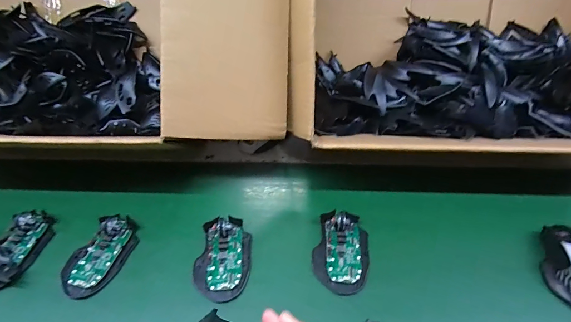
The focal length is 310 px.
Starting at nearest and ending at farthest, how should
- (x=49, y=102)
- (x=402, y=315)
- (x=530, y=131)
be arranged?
(x=402, y=315)
(x=530, y=131)
(x=49, y=102)

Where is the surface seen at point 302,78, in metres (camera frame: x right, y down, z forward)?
(0.023, -0.113, 0.426)

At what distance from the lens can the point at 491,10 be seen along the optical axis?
1.848ft

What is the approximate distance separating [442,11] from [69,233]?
2.349 feet

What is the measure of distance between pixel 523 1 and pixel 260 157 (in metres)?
0.55

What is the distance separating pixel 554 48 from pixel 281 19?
0.48 metres

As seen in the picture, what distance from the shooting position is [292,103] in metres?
0.47

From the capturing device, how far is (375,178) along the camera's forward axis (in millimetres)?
701

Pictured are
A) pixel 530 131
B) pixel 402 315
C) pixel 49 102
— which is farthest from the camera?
pixel 49 102

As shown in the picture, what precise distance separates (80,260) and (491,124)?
0.63m

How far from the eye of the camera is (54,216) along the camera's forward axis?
464 mm

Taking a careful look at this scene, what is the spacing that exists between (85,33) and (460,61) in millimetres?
657

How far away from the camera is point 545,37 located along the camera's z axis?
1.814 ft

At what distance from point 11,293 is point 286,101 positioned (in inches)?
17.37

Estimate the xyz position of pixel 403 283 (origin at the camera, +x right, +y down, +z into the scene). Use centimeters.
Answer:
(15.7, 16.4, 41.5)

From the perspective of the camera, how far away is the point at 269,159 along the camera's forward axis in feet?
1.84

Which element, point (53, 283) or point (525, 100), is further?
point (525, 100)

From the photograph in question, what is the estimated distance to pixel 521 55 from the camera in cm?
53.2

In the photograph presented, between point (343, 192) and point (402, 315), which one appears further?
point (343, 192)

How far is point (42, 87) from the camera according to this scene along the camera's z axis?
52.2cm

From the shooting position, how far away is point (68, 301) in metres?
0.39

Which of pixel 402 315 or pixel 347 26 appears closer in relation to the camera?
pixel 402 315

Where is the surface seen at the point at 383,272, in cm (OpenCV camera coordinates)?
(13.4, 15.3, 42.6)
